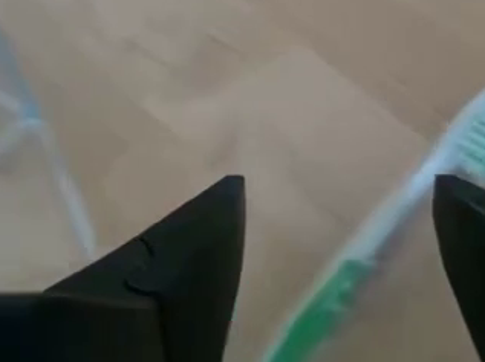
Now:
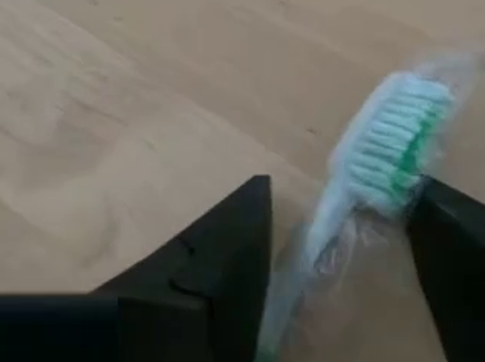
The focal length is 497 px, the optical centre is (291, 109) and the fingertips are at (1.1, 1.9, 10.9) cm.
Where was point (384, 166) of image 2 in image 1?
out of view
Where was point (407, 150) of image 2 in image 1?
out of view
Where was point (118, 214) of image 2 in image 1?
[245, 134]
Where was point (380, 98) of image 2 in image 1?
out of view
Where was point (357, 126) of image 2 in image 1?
[474, 108]
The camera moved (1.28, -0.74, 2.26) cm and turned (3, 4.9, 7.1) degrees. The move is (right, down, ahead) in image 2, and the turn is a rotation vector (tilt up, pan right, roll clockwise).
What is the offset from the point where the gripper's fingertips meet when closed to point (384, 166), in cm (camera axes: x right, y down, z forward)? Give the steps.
Same point in image 1: out of view, so can't triangulate
Estimated depth ≈ 9.2 cm
Right of the camera = (x - centre x) · depth / focal length = (384 - 291) · 9.2 / 497 = 1.7 cm
Down from the camera = (y - centre y) · depth / focal length = (166 - 109) · 9.2 / 497 = 1.1 cm
From the fingertips = (right, down, depth) - fingertips = (1.7, 1.1, 9.2) - (1.1, 1.9, 10.9) = (0.6, -0.8, -1.7) cm
Is that point where the fingertips would close? maybe
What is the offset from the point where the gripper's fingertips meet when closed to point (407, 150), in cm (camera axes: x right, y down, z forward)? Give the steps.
Same point in image 1: out of view, so can't triangulate
Estimated depth ≈ 9.2 cm
Right of the camera = (x - centre x) · depth / focal length = (407 - 291) · 9.2 / 497 = 2.1 cm
Down from the camera = (y - centre y) · depth / focal length = (150 - 109) · 9.2 / 497 = 0.8 cm
From the fingertips = (right, down, depth) - fingertips = (2.1, 0.8, 9.2) - (1.1, 1.9, 10.9) = (1.0, -1.1, -1.7) cm
Is that point where the fingertips would close? maybe
